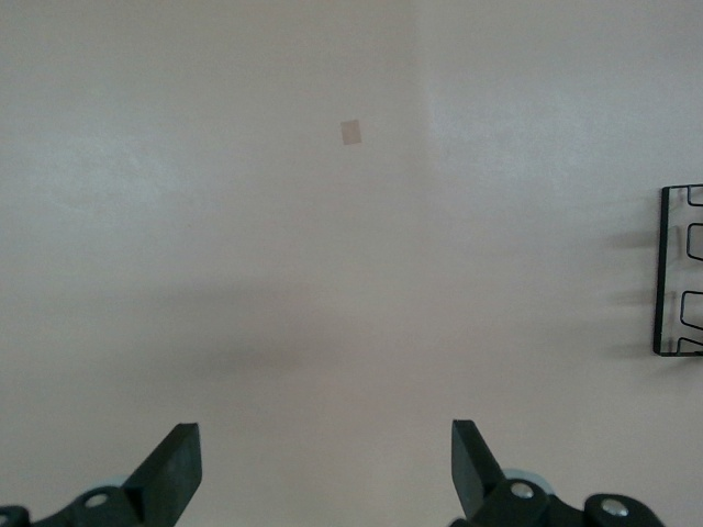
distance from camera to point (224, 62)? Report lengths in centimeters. 55.0 centimeters
